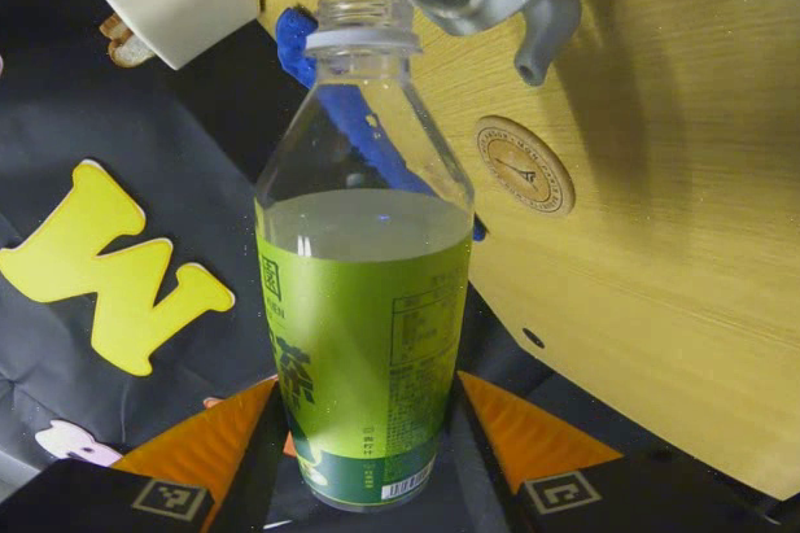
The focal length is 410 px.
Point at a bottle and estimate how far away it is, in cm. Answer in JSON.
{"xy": [363, 188], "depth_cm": 9.1}
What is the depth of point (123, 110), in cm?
50.7
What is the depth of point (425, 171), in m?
0.096
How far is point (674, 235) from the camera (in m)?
0.207
